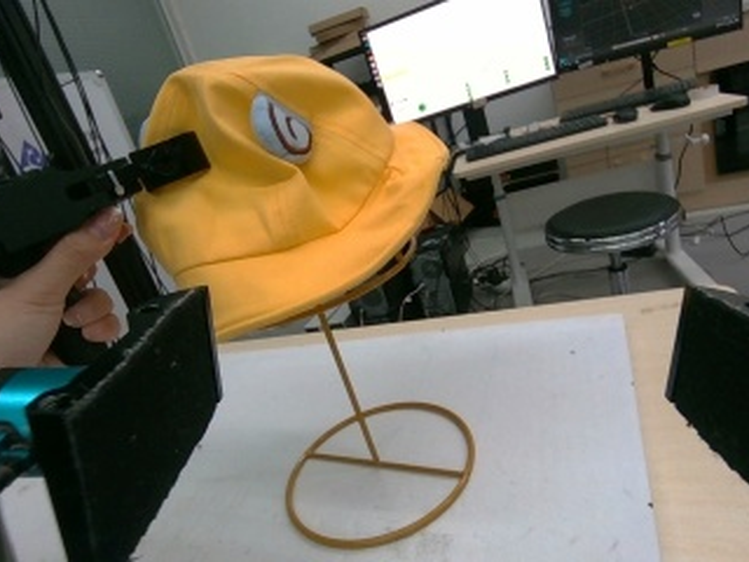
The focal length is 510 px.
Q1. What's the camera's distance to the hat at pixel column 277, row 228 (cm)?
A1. About 28.1 centimeters

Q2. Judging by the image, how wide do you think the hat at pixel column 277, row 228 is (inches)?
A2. About 6.2 inches

